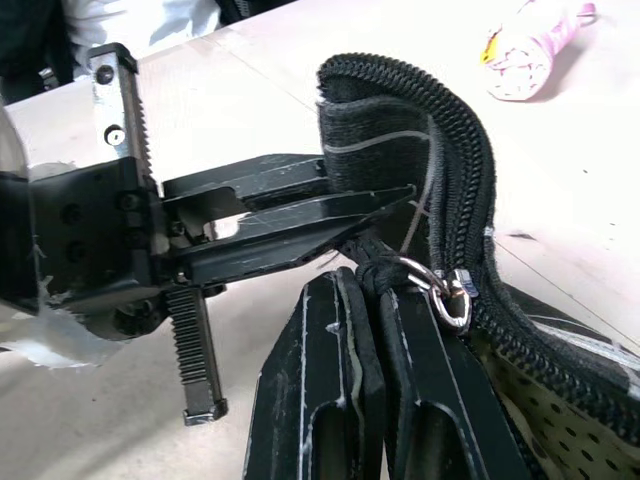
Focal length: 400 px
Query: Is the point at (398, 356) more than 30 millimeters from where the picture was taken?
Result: yes
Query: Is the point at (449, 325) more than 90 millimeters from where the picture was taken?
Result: no
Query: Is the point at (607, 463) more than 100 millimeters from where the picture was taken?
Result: no
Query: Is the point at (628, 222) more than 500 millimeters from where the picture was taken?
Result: no
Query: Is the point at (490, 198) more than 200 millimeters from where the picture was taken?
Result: no
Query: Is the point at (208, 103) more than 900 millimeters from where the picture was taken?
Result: no
